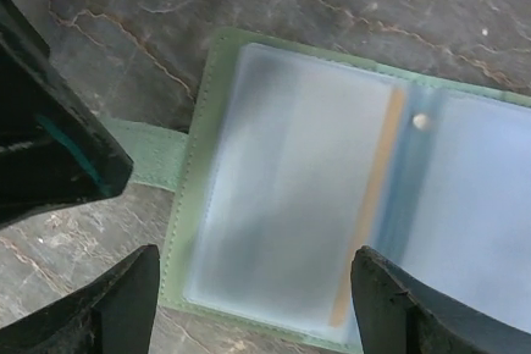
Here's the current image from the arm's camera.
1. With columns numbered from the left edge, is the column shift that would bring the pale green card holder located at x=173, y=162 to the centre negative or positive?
Positive
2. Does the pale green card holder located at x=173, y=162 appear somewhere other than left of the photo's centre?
No
